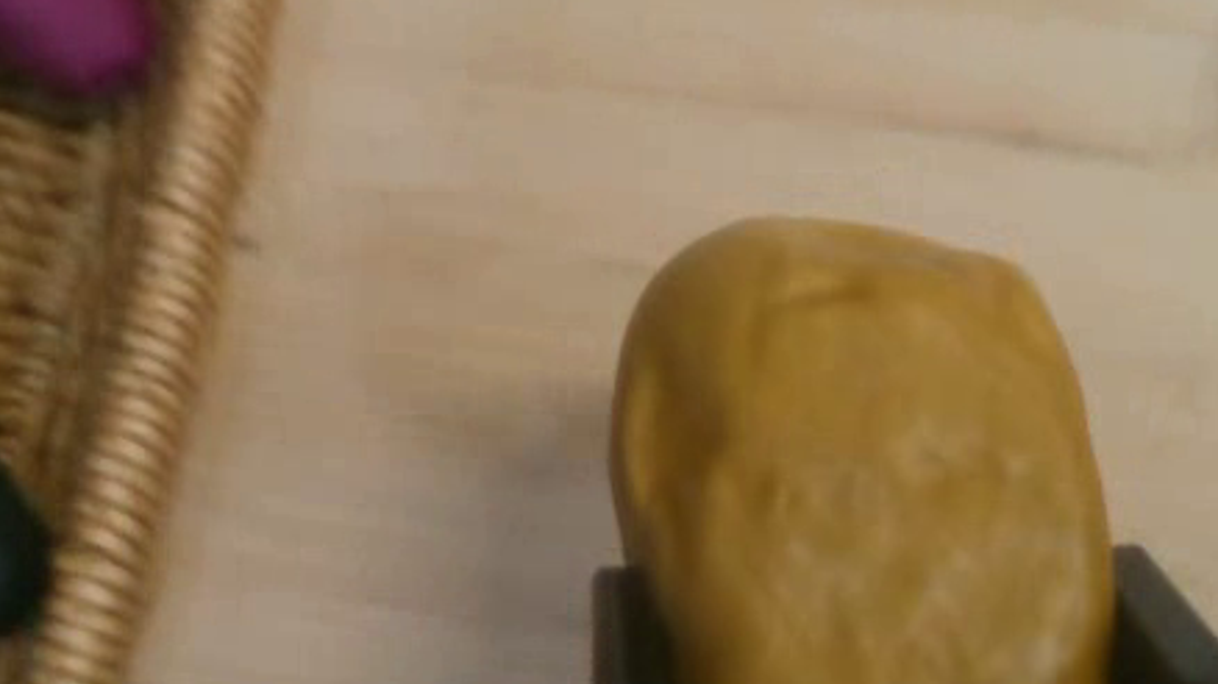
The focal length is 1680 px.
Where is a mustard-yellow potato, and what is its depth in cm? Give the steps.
Pixel: (855, 474)
Opposite edges: (640, 564), (1108, 564)
Apparent size = 1108 - 640 = 468 px
Real size ≈ 4.5 cm
Distance = focal length * real size / apparent size = 1680 * 4.5 / 468 = 16.2 cm
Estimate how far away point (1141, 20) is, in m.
0.28
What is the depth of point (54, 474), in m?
0.27
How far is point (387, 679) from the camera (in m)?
0.26
